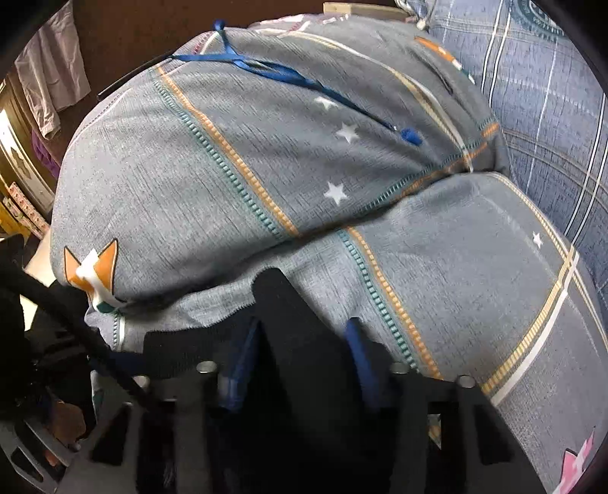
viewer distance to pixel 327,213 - 0.15 m
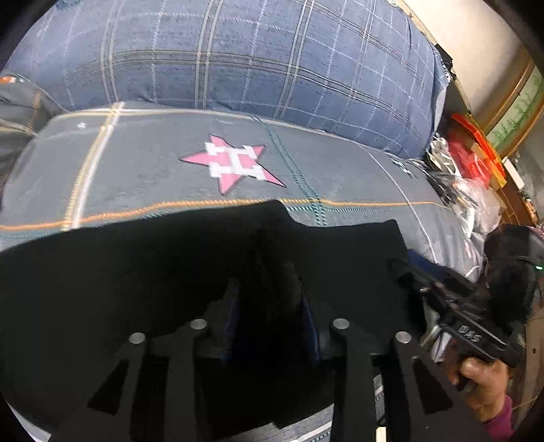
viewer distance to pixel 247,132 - 0.26 m
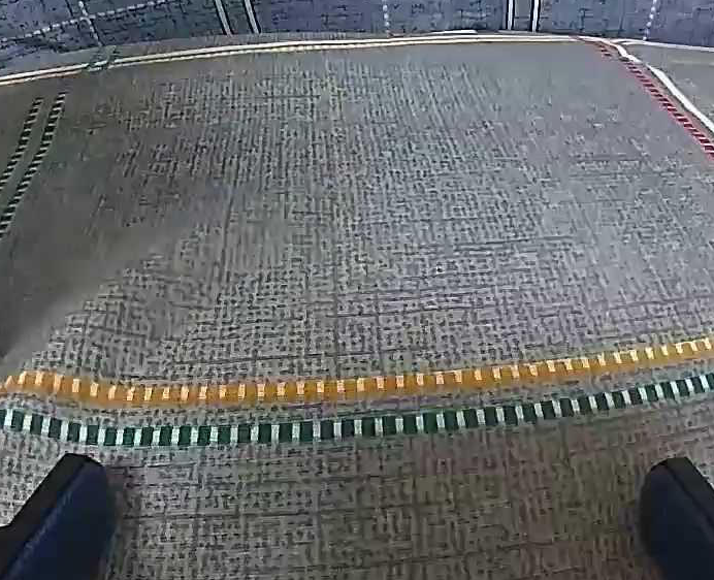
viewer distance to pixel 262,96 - 0.22 m
